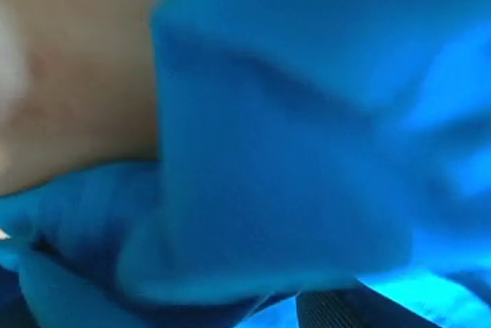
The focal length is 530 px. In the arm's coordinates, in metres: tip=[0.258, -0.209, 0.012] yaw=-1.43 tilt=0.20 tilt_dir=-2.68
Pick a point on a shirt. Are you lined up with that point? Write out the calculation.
Shirt: at (376, 93)
Going straight down, the gripper lands at: (203, 251)
Gap right in the image ~ 0.027 m
Gap up in the image ~ 0.075 m
Image right, in the arm's axes = (cos(yaw), sin(yaw)) = (cos(-1.43), sin(-1.43)) = (0.140, -0.990)
Image up, in the arm's axes = (-sin(yaw), cos(yaw)) = (0.990, 0.140)
Move = gap right * image right + gap up * image up = 0.027 * (0.140, -0.990) + 0.075 * (0.990, 0.140) = (0.078, -0.016) m
Target = tip + move = (0.258, -0.209) + (0.078, -0.016) = (0.336, -0.225) m
Distance to move = sqrt(0.078**2 + (-0.016)**2) = 0.080 m
Lined up (within 0.02 m)? 0.080 >= 0.02, so no
